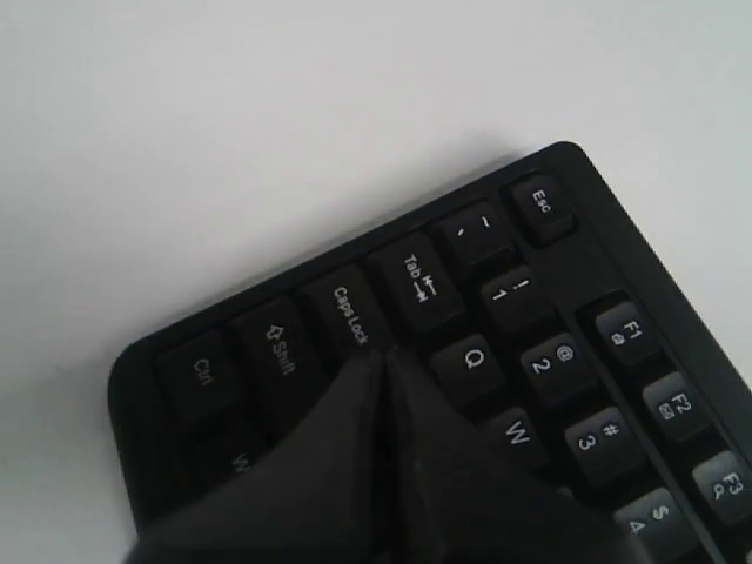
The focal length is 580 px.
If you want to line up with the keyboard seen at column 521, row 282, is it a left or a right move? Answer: Right.
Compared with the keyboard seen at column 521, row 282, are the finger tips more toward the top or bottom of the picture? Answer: Bottom.
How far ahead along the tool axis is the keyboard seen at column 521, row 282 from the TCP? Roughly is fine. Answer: 3 centimeters.
